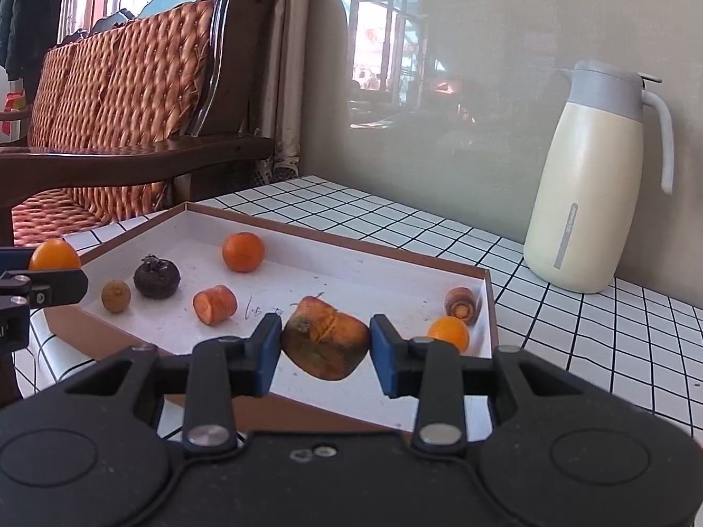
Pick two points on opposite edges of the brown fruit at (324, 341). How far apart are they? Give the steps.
Actual size ~ 2.8 cm
Edges: (287, 322), (360, 361)
Size in pixels = sqrt((360 - 287)**2 + (361 - 322)**2) = 83 px
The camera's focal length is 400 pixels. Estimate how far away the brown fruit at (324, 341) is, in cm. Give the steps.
Depth = focal length * actual size / size in pixels = 400 * 2.8 / 83 = 13.5 cm
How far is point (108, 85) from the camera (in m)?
0.95
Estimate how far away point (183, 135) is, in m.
0.69
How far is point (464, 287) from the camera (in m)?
0.36
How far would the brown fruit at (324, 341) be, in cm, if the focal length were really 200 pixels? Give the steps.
Depth = focal length * actual size / size in pixels = 200 * 2.8 / 83 = 6.7 cm
